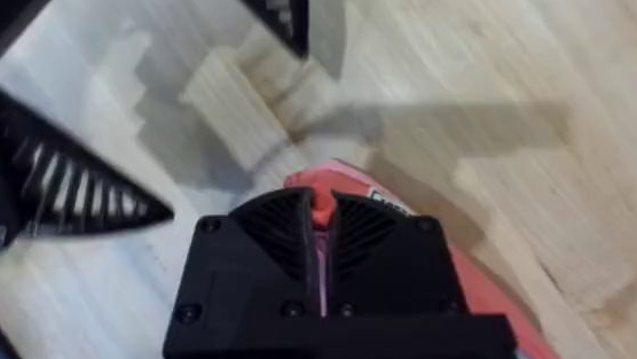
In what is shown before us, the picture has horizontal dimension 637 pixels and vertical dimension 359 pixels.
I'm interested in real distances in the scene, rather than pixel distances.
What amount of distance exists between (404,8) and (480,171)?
12.3cm

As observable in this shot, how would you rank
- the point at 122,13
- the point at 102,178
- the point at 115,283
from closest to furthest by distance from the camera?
the point at 102,178, the point at 122,13, the point at 115,283

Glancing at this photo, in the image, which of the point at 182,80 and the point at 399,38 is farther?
the point at 182,80

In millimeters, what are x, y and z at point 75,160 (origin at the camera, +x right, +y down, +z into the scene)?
(-100, -8, 171)

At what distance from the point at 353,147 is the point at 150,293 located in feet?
0.635

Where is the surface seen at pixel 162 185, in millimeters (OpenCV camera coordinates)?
(-119, 4, 318)

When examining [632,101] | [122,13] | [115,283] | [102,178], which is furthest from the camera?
[115,283]

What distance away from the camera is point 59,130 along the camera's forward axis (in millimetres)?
168

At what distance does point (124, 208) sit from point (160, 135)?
139 millimetres

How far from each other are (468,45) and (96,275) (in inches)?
12.86

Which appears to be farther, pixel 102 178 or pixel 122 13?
pixel 122 13

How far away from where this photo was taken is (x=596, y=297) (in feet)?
0.944

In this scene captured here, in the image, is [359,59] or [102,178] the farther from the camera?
[359,59]

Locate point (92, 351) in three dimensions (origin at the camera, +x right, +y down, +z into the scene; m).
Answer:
(-0.181, 0.138, 0.340)

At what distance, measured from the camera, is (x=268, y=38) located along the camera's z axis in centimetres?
29.6

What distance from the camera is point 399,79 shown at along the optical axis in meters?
0.288

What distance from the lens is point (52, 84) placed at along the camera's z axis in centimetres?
32.1

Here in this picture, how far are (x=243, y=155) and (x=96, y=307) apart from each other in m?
0.172

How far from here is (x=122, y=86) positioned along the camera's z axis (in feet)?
1.029

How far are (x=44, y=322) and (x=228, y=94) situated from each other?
0.241 m

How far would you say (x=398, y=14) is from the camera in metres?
0.284

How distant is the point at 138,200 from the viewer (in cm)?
18.9

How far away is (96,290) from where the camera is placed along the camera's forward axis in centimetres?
33.4
